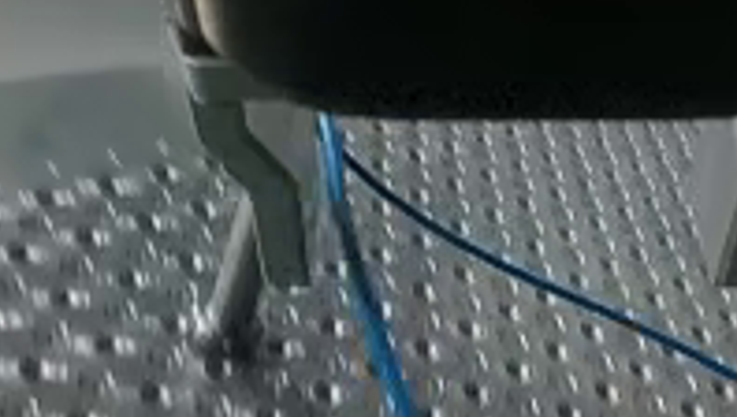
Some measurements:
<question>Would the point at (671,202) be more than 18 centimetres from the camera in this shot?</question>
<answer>Yes.</answer>
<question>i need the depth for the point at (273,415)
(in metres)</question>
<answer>Around 0.284 metres.</answer>
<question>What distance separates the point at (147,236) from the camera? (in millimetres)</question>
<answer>Around 328 millimetres.</answer>
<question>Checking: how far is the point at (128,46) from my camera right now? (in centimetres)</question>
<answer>Around 187.1 centimetres.</answer>
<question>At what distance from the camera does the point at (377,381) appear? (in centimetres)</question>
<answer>Around 30.6 centimetres.</answer>
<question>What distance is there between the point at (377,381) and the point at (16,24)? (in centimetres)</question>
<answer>Around 164.5 centimetres.</answer>
